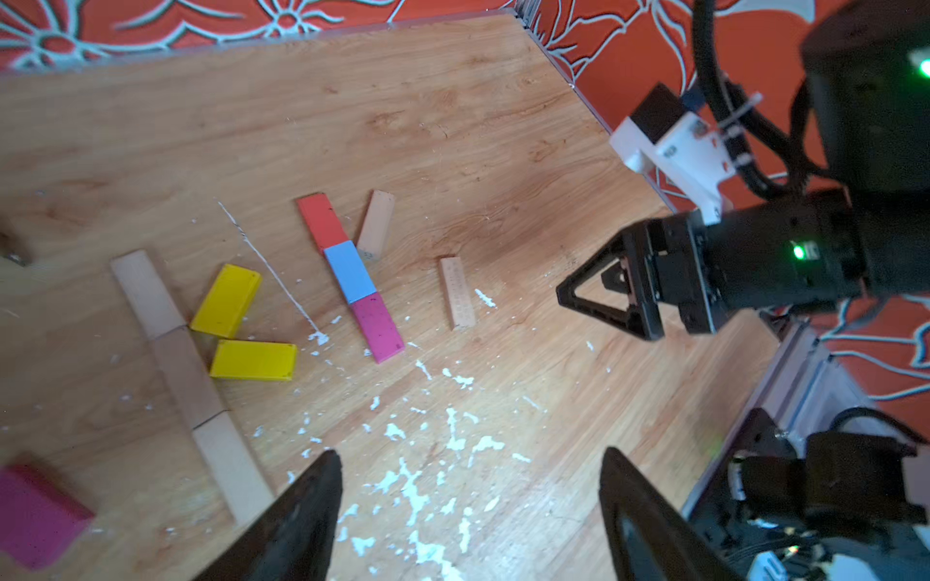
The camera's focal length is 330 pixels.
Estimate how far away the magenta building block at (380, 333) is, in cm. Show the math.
Actual size ≈ 6.1 cm
Endpoints: (363, 298), (392, 356)
Apparent size = √((392 - 363)² + (356 - 298)²) = 65 px
Distance = focal length × actual size / apparent size = 330 × 6.1 / 65 = 31.0 cm
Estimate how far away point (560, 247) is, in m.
0.437
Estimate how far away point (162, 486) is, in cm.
23.9
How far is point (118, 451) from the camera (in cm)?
23.9
